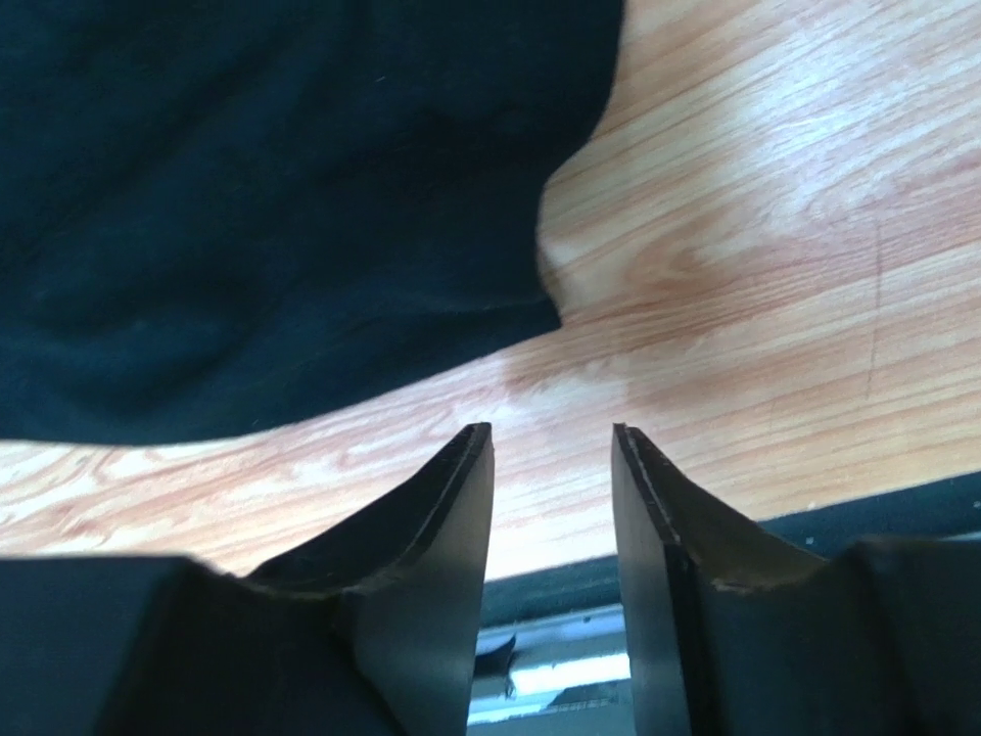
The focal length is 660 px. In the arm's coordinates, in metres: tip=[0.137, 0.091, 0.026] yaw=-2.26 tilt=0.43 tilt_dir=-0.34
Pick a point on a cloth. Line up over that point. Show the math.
Cloth: at (227, 180)
Where the gripper would land: (561, 404)
Gap right in the image ≈ -0.071 m
Gap up in the image ≈ 0.055 m
Image right, in the arm's axes = (cos(yaw), sin(yaw)) = (cos(-2.26), sin(-2.26)) = (-0.636, -0.772)
Image up, in the arm's axes = (-sin(yaw), cos(yaw)) = (0.772, -0.636)
Move = gap right · image right + gap up · image up = -0.071 · (-0.636, -0.772) + 0.055 · (0.772, -0.636) = (0.088, 0.020) m
Goal = tip + move = (0.137, 0.091) + (0.088, 0.020) = (0.225, 0.111) m
Distance to move = √(0.088² + 0.020²) = 0.090 m
Lined up before the move (within 0.02 m)? 0.090 ≥ 0.02, so no
